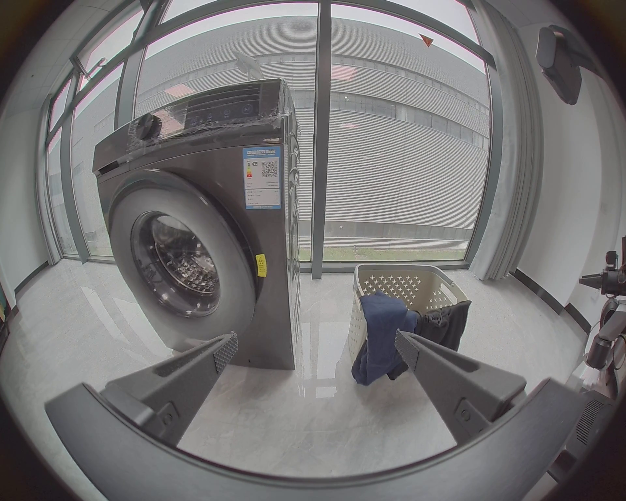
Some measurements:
<question>From the camera's point of view, is point 360,229 more than 30 inches away?</question>
<answer>Yes.</answer>
<question>Which is closer: point 418,321, point 201,114?</question>
<answer>Point 201,114.</answer>
<question>From the camera's point of view, which is nearer: point 464,230 or point 415,142?</question>
<answer>Point 415,142.</answer>
<question>I need to know: is point 344,274 over 25 inches from the camera?</question>
<answer>Yes.</answer>
<question>Could you estimate how far point 395,102 is from the camera?</question>
<answer>Around 31.5 inches.</answer>
